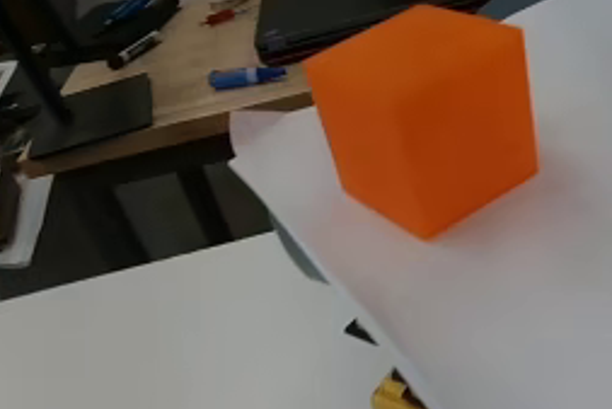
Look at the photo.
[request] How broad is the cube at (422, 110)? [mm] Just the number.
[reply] 54
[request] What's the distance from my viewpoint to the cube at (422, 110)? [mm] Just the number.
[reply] 167
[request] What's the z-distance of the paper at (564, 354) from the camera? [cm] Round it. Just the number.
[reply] 15
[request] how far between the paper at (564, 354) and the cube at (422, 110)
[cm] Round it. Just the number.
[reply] 6
